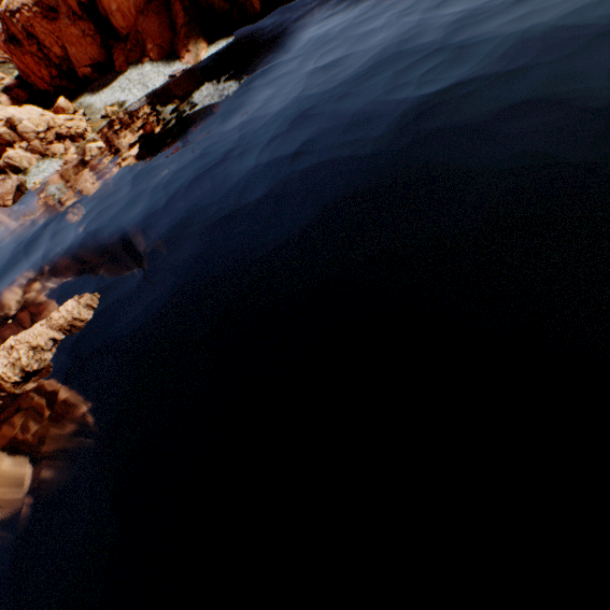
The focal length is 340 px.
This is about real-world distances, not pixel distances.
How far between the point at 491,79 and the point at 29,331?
77.8 feet

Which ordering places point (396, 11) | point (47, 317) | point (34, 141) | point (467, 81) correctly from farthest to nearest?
1. point (34, 141)
2. point (396, 11)
3. point (47, 317)
4. point (467, 81)

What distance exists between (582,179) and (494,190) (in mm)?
2220

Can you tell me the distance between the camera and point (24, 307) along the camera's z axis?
19.6 m

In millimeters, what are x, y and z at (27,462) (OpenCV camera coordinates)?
(-9567, 5409, 11890)

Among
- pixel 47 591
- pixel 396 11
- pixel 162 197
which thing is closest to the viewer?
pixel 47 591

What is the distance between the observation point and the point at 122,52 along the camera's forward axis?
50.7m

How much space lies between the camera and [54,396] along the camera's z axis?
44.3 ft

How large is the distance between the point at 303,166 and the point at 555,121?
9984 millimetres

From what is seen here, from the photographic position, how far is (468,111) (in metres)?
14.2

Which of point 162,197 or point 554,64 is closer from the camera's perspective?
point 554,64

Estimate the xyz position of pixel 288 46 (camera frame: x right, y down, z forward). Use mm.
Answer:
(-1469, -23556, 31498)

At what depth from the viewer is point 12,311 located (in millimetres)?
19907

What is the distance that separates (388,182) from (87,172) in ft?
103

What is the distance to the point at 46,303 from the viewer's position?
18.8m

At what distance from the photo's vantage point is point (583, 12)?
15247 mm

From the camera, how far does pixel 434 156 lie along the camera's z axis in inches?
522

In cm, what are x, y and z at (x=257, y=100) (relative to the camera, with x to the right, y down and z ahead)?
(-352, -1524, 2572)

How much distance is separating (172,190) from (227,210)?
262 inches

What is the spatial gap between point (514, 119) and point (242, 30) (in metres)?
47.1

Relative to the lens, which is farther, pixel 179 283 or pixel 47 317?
pixel 47 317

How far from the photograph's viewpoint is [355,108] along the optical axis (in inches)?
724

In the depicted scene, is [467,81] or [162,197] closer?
[467,81]
